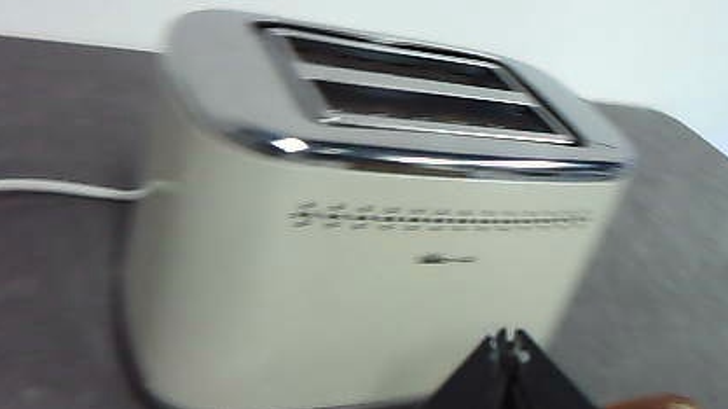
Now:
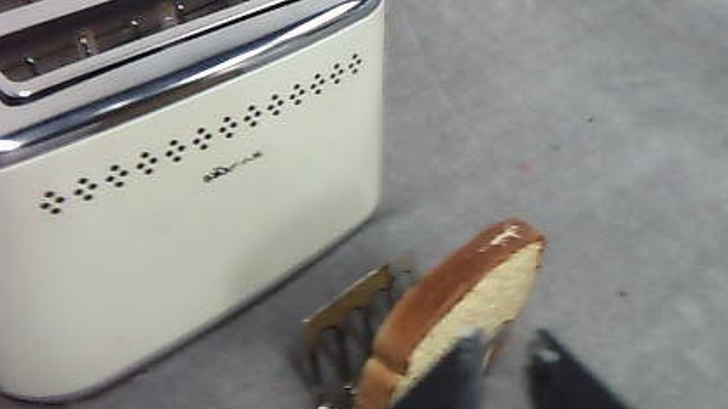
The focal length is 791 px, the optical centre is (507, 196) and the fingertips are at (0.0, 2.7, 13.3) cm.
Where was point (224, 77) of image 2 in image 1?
[480, 175]
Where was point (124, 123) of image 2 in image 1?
[389, 173]
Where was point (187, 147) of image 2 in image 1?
[423, 221]
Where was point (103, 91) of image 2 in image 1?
[385, 142]
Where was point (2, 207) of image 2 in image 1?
[262, 199]
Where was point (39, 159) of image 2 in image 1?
[312, 171]
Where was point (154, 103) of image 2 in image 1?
[419, 170]
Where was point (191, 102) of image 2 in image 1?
[447, 182]
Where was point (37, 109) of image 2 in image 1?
[332, 133]
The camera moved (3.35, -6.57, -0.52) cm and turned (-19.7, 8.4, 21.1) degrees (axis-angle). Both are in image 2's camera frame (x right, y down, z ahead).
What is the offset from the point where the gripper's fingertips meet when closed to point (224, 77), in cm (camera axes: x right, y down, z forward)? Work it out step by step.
Same point in image 1: (480, 175)
Lens distortion: small
With the camera's turn undone = (480, 175) rotated by (19.7, -8.4, -21.1) degrees = (299, -73)
Parallax in y = -73 - 77 = -150 px
Pixels from centre = -73 - 196 = -269 px
Depth = (focal length * move down - pixels from centre * move ahead) / parallax = (791 * (-6.57) - (-269) * (-0.52)) / (-150) = (-5196.87 - 139.88) / (-150) = -5336.75 / (-150) = 35.6 cm
Right of the camera = (x - centre x) * depth / focal length = (224 - 507) * 35.6 / 791 = -12.7 cm
Down from the camera = (y - centre y) * depth / focal length = (77 - 196) * 35.6 / 791 = -5.4 cm
Offset = (right, down, depth) - fingertips = (-12.7, -5.4, 35.6) - (0.0, 2.7, 13.3) = (-12.7, -8.1, 22.3) cm
Would closing now pinch that exact spot? no
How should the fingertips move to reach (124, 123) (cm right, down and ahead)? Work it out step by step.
Same point in image 1: (389, 173)
Lens distortion: small
With the camera's turn undone = (389, 173) rotated by (19.7, -8.4, -21.1) degrees = (203, -40)
Parallax in y = -40 - 123 = -163 px
Pixels from centre = -40 - 196 = -236 px
Depth = (focal length * move down - pixels from centre * move ahead) / parallax = (791 * (-6.57) - (-236) * (-0.52)) / (-163) = (-5196.87 - 122.72) / (-163) = -5319.59 / (-163) = 32.6 cm
Right of the camera: about -15.6 cm
Down from the camera: about -3.0 cm
Offset = (right, down, depth) - fingertips = (-15.6, -3.0, 32.6) - (0.0, 2.7, 13.3) = (-15.6, -5.7, 19.3) cm
Would closing now pinch that exact spot? no
